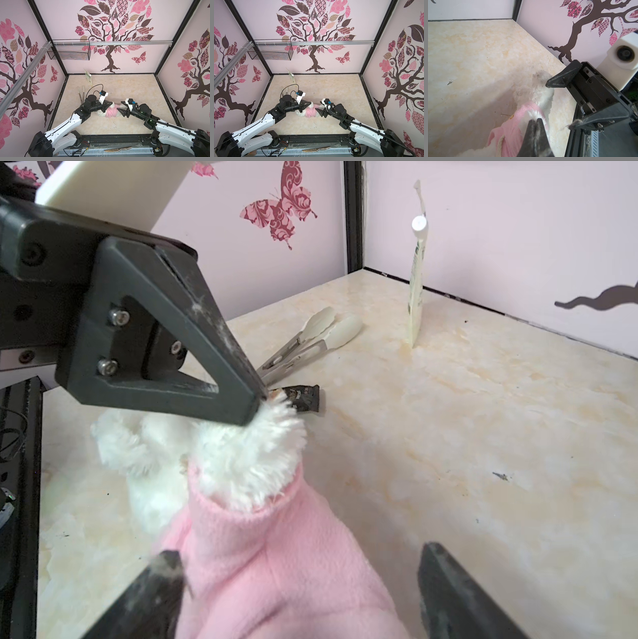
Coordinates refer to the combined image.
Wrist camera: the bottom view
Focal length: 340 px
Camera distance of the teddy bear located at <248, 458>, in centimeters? Maybe 13.3 centimeters.
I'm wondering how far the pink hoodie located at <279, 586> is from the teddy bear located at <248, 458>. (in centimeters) My estimate is 4.7 centimeters.
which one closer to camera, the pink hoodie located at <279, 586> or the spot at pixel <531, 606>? The pink hoodie located at <279, 586> is nearer.
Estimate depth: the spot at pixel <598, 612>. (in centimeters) It's about 26.9 centimeters away.
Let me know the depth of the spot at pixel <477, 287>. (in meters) Estimated at 0.656 meters.
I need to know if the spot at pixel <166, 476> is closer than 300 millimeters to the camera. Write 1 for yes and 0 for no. 1
